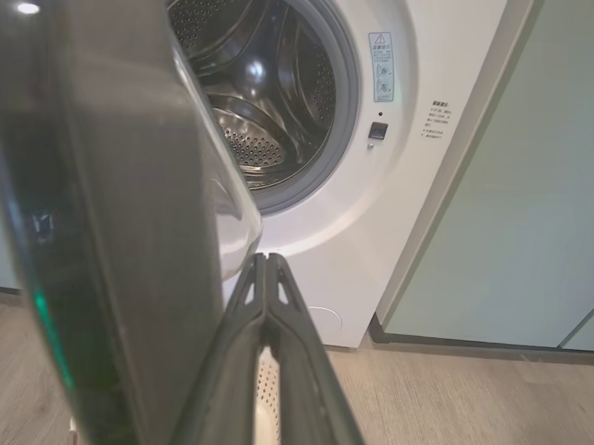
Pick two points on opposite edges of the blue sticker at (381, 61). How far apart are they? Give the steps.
Actual size ≈ 7.9 cm
Edge pixels: (379, 32), (385, 100)
Size in pixels = √((385 − 379)² + (100 − 32)²) = 68 px
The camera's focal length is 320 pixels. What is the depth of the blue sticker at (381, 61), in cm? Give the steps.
Distance from the camera = focal length × actual size / size in pixels = 320 × 7.9 / 68 = 37.2 cm
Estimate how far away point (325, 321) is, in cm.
64.3
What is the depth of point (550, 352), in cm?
71.7
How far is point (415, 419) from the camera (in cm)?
60.5
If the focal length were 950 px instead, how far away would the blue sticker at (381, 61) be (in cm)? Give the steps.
Distance from the camera = focal length × actual size / size in pixels = 950 × 7.9 / 68 = 110.4 cm
